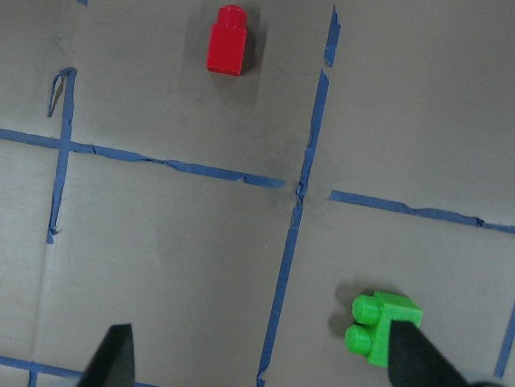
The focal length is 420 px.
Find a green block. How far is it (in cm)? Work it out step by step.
Pixel: (367, 336)
Edges: (374, 364), (391, 294)
Size in pixels = sqrt((391 - 374)^2 + (364 - 294)^2) = 72 px
Actual size ≈ 6.8 cm
Distance = focal length * actual size / size in pixels = 420 * 6.8 / 72 = 39.7 cm
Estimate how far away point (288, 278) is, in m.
0.426
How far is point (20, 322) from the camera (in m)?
0.442
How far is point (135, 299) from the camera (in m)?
0.434
